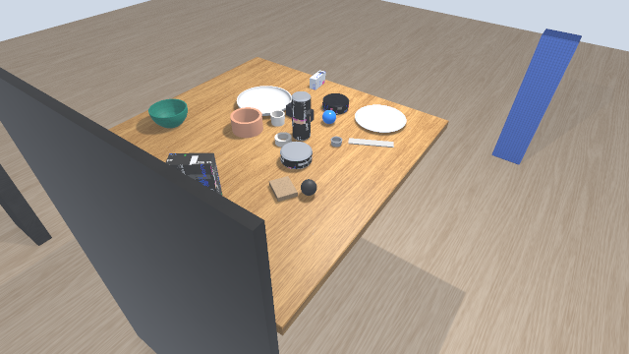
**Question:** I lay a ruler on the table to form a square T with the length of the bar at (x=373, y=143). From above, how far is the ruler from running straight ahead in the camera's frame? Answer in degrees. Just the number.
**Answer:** 7

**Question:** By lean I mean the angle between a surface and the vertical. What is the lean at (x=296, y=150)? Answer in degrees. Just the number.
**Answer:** 90

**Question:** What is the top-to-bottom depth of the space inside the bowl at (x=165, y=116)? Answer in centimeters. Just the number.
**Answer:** 4.7

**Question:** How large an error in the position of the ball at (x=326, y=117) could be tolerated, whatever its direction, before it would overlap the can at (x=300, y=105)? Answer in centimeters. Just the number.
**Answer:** 6.2

